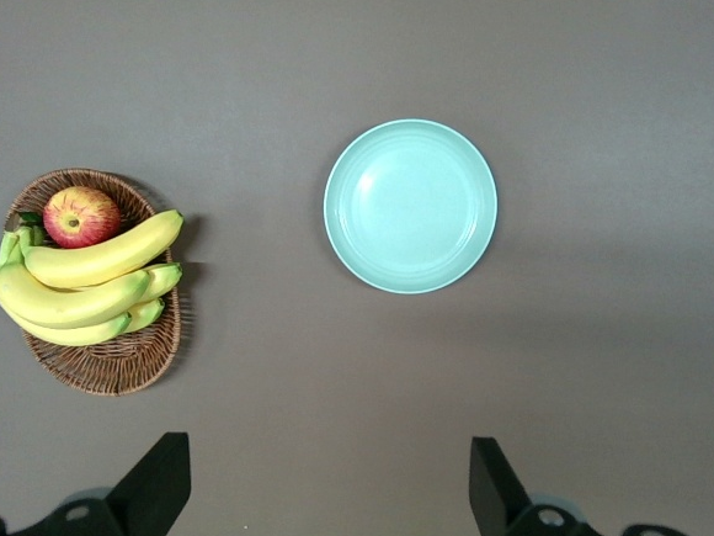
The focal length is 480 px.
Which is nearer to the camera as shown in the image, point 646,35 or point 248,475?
point 646,35

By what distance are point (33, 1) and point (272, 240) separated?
1.246 ft

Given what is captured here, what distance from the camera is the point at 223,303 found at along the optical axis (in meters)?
0.603

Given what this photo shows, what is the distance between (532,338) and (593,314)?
8.0cm

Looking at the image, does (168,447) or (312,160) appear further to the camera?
(312,160)

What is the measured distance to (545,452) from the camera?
2.020 ft

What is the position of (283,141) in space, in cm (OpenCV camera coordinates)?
(-8.6, -14.9, 56.7)

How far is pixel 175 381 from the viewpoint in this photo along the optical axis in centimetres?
62.3

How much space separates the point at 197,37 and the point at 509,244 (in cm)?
43.5

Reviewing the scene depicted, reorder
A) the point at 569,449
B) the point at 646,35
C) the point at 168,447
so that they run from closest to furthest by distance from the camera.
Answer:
the point at 168,447 < the point at 646,35 < the point at 569,449

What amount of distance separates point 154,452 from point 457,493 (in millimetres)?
591

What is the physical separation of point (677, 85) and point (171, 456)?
635mm

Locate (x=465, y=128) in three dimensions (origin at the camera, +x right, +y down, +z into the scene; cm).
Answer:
(12.6, -16.1, 55.5)

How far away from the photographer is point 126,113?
569 millimetres

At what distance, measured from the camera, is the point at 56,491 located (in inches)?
25.91

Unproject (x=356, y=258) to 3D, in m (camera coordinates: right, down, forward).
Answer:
(-0.001, -0.011, 0.570)

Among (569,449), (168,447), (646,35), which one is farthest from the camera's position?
(569,449)

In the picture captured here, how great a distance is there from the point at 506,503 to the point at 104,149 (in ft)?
1.999

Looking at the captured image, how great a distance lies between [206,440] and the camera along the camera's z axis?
0.635 m

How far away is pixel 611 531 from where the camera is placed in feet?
2.059

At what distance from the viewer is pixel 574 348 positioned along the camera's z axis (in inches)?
23.32

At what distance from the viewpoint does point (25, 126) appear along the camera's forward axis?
576 millimetres
